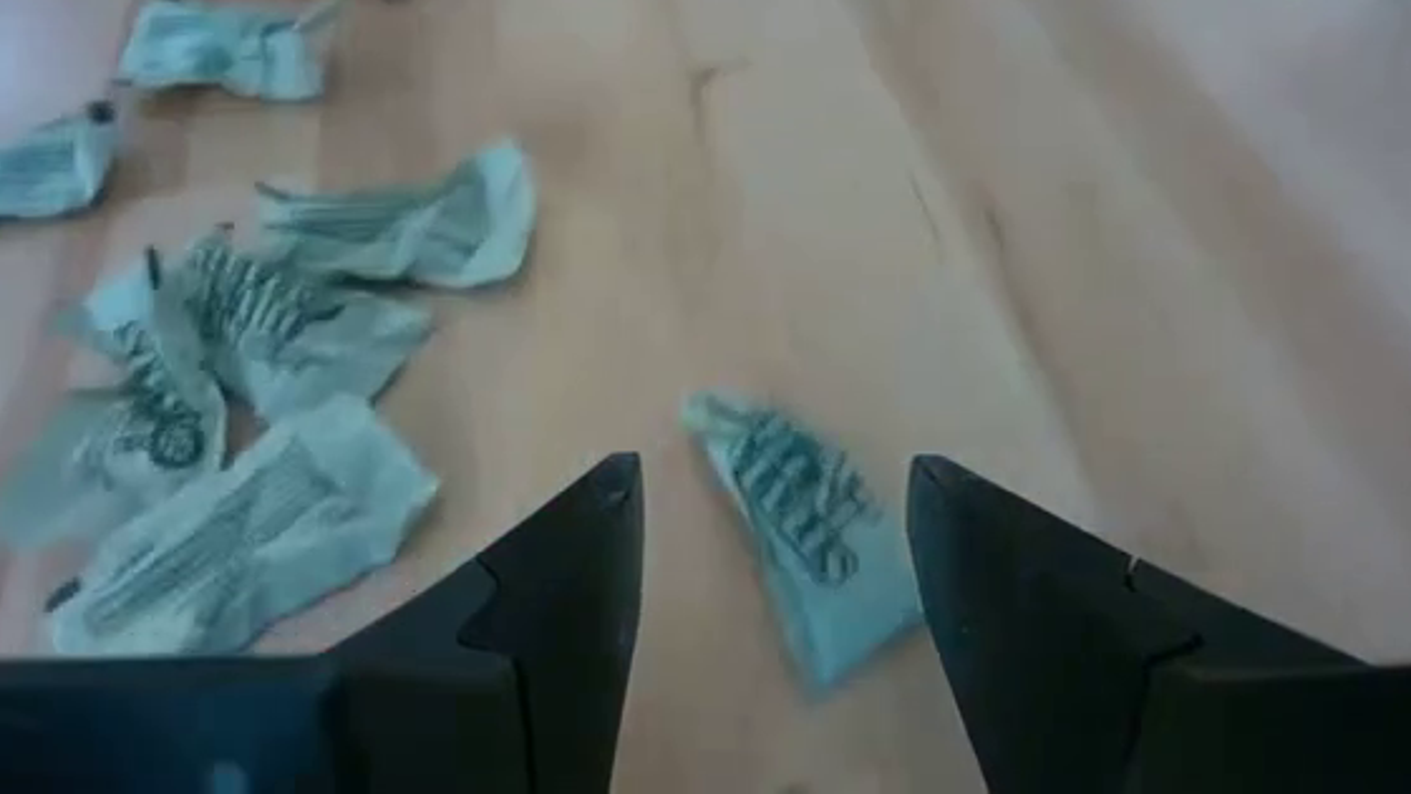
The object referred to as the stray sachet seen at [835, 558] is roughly 40 millimetres long.
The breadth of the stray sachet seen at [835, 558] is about 19 millimetres.
